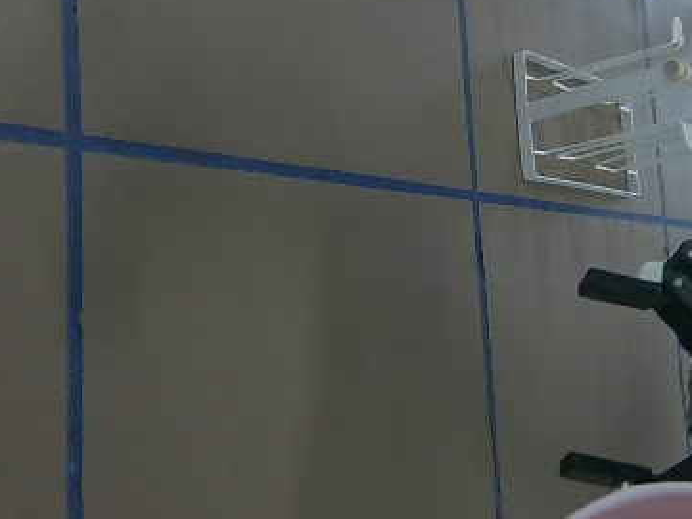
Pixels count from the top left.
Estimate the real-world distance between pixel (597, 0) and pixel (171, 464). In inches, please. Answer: 30.1 in
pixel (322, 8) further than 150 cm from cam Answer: no
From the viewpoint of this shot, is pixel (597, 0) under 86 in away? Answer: yes
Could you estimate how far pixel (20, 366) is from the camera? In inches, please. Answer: 19.6 in
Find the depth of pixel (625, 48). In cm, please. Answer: 108.0 cm
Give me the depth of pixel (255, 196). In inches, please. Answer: 24.8 in
